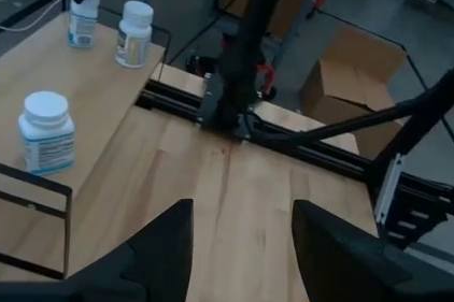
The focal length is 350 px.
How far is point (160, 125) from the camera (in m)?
0.727
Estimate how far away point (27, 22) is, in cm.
235.1
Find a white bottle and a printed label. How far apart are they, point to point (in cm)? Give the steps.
White bottle: pixel (45, 123), depth ≈ 33.3 cm
Printed label: pixel (50, 151), depth ≈ 35.8 cm
Gap in the image plane ≈ 2.7 cm
Depth gap = 35.8 - 33.3 = 2.5 cm
Distance = sqrt(gap in the image plane^2 + depth gap^2) = sqrt(2.7^2 + 2.5^2) = 3.7 cm
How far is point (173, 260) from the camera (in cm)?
7.4
